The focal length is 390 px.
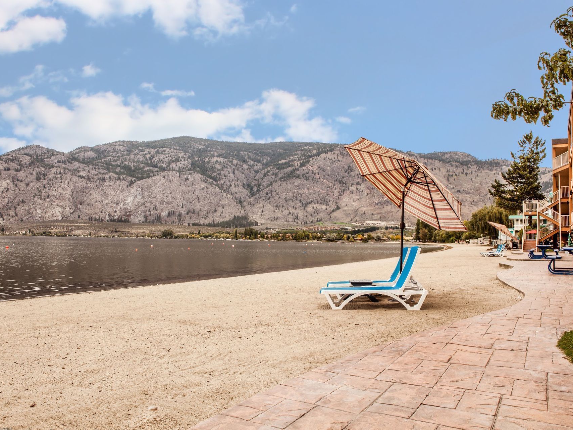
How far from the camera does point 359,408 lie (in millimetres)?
2706

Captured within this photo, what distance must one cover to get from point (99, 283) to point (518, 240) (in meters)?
43.6

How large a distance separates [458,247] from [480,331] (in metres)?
49.7

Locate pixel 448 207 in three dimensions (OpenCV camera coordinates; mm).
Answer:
(3296, -150, 7855)

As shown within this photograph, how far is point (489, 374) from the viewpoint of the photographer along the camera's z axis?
3.39 m

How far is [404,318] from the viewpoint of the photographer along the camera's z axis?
21.0 feet

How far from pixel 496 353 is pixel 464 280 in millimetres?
8941

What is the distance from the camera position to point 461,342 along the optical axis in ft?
14.7

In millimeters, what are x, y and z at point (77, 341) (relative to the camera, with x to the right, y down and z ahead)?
(-2885, 1746, 5494)

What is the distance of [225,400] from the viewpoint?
127 inches

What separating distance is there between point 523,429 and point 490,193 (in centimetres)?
4295

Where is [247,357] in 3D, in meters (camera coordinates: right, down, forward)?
(-0.44, 1.62, 4.45)

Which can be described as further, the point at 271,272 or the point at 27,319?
the point at 271,272

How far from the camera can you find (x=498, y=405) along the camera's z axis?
8.95 feet

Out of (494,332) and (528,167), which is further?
(528,167)

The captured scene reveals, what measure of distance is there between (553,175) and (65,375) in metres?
40.9

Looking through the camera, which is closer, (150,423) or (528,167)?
(150,423)

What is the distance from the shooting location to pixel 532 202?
30.1m

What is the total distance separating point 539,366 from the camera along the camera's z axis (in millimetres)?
3562

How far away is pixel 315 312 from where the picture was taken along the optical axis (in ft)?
23.7

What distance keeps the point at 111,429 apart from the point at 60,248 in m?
62.1

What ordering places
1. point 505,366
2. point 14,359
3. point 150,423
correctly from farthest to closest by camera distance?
1. point 14,359
2. point 505,366
3. point 150,423

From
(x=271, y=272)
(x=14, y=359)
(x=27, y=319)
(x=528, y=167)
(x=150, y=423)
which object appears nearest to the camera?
(x=150, y=423)
